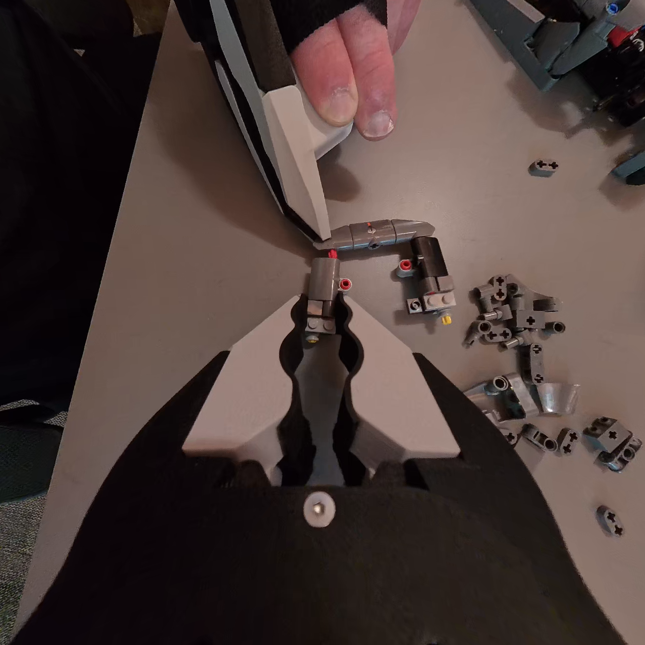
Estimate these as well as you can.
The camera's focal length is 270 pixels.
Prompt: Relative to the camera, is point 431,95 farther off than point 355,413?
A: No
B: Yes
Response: B: Yes

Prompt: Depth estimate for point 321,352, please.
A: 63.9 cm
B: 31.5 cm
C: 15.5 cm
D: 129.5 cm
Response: C: 15.5 cm

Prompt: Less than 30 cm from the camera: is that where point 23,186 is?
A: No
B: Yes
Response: B: Yes

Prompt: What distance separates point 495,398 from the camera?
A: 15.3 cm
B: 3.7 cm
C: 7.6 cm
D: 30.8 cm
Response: A: 15.3 cm

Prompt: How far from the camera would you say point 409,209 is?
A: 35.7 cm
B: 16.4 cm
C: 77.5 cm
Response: B: 16.4 cm

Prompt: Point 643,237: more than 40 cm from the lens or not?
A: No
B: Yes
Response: A: No

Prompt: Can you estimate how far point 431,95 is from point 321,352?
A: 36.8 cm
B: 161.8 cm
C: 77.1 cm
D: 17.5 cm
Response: D: 17.5 cm

